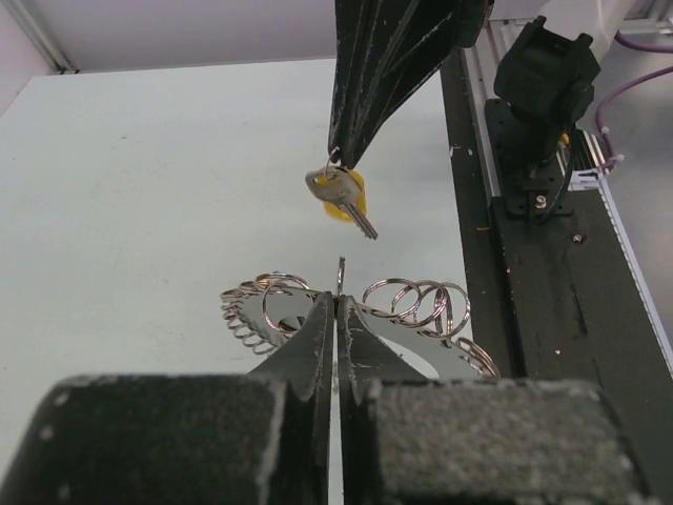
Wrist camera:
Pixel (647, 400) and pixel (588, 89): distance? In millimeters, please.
282
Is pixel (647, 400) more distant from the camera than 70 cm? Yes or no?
no
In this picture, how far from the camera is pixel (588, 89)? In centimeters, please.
38.6
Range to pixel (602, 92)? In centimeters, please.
55.6
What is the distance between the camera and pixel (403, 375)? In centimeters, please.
7.8
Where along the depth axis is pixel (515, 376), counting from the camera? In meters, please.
0.367
